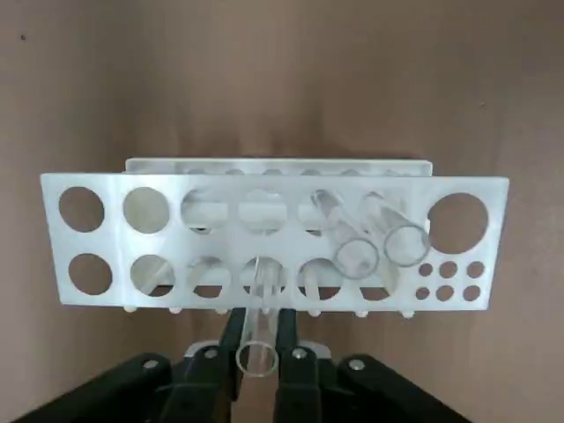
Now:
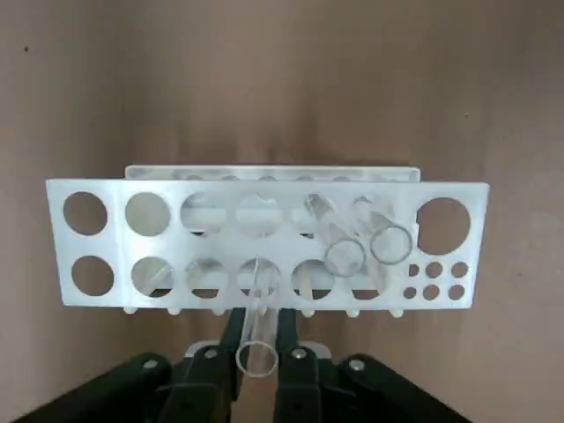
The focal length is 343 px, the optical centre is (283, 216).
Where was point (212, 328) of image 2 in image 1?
[214, 328]
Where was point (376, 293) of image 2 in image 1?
[386, 292]
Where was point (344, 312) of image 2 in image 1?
[351, 313]
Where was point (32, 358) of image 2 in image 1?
[32, 357]
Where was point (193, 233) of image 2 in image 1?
[194, 230]
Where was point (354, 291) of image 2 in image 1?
[361, 289]
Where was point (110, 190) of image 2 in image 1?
[107, 185]
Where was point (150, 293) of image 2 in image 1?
[150, 292]
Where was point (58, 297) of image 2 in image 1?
[56, 296]
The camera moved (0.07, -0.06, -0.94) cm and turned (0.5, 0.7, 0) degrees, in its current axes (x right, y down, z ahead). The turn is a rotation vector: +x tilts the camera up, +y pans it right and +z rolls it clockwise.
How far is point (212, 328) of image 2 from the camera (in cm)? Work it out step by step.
In image 1: (214, 328)
Lens distortion: small
With the camera's turn undone = (214, 328) rotated by (-0.5, -0.7, 0) degrees = (209, 332)
Shift in y = 332 − 328 = 4 px, too small to triangulate
Depth by eye ≈ 29.5 cm
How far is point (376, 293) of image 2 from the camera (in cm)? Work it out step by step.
In image 1: (386, 292)
Lens distortion: small
With the camera's turn undone = (386, 292) rotated by (-0.5, -0.7, 0) degrees = (382, 295)
Shift in x = 382 − 376 = 6 px, too small to triangulate
Depth by eye ≈ 18.9 cm
